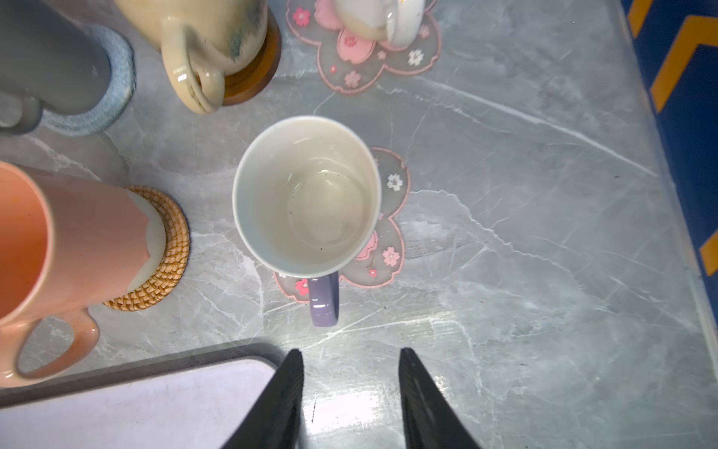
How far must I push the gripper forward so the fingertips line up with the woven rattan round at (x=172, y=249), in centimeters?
13.1cm
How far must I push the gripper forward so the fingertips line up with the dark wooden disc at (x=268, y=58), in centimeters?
21.1cm
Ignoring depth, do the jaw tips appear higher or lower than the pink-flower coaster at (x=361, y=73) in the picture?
lower
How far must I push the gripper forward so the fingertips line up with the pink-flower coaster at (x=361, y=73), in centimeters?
21.2cm
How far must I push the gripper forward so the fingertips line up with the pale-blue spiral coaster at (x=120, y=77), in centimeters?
21.3cm
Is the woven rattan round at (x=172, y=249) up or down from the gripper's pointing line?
down
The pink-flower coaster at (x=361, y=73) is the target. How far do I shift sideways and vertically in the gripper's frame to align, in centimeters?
right by 0.8cm, up by 9.6cm
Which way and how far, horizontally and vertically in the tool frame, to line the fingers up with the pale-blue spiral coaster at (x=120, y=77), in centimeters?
left by 22.9cm, up by 9.4cm
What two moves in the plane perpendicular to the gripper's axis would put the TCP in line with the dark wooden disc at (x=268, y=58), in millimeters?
left by 80mm, up by 108mm
